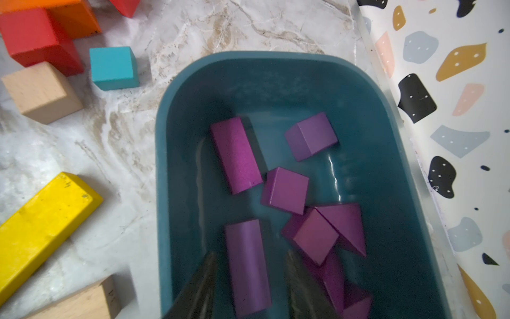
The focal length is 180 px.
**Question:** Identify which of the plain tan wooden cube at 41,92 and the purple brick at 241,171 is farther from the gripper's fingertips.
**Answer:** plain tan wooden cube

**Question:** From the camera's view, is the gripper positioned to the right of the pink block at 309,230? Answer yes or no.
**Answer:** no

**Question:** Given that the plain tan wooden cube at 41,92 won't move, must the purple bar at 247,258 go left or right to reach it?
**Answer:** left

